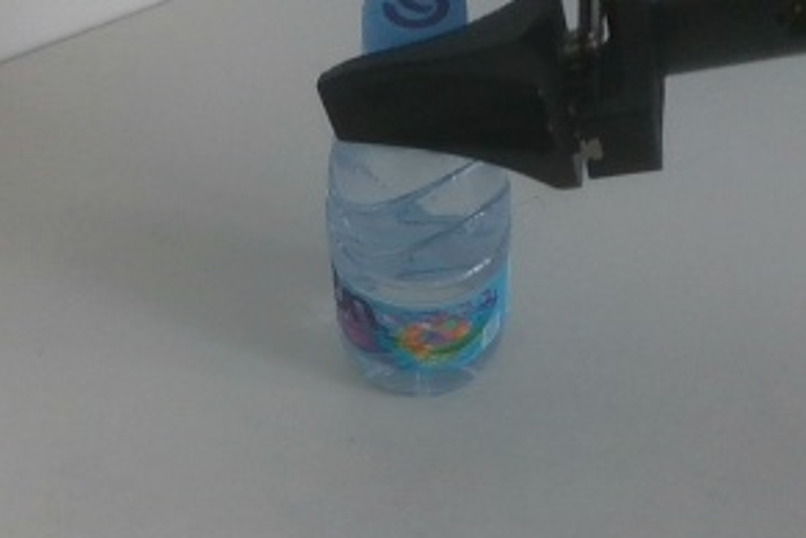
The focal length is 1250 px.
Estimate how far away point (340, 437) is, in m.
0.474
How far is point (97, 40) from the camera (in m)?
0.626
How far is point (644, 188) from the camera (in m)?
0.543
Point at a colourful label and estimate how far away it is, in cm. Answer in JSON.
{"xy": [420, 337], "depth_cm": 44.9}
